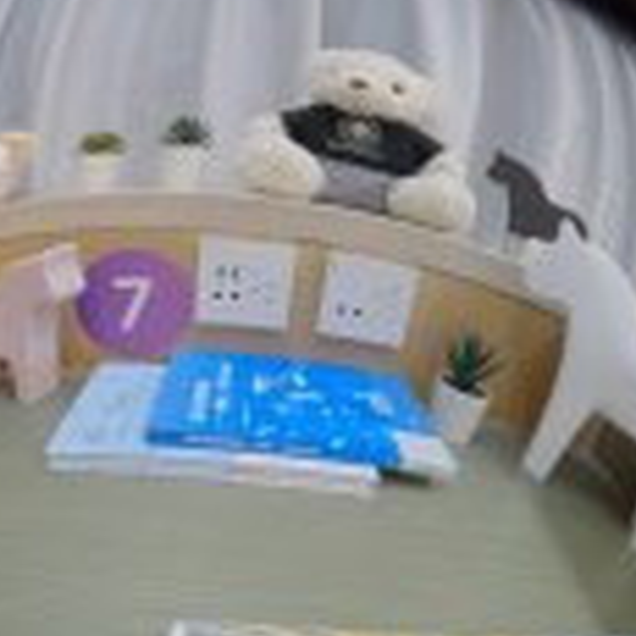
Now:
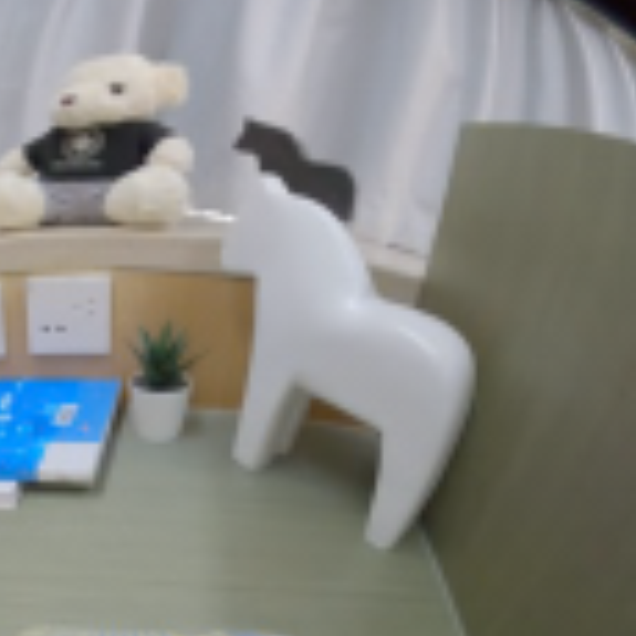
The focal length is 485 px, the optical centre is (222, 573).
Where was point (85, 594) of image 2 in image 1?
[496, 591]
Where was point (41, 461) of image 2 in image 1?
[400, 449]
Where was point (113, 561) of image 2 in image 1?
[498, 559]
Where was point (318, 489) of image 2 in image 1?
[587, 503]
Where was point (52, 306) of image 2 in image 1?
[354, 288]
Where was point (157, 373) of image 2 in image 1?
[462, 377]
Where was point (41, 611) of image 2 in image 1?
[470, 608]
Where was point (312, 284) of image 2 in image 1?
[619, 330]
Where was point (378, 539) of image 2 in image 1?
out of view
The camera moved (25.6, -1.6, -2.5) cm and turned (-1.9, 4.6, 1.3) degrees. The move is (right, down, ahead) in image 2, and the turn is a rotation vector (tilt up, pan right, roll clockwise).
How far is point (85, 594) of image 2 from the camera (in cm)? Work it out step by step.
Match in image 1: (496, 591)
Lens distortion: too large to triangulate
Depth by eye: about 32.8 cm
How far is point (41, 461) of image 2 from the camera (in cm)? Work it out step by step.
Match in image 1: (400, 449)
Lens distortion: too large to triangulate
Depth by eye: about 37.9 cm
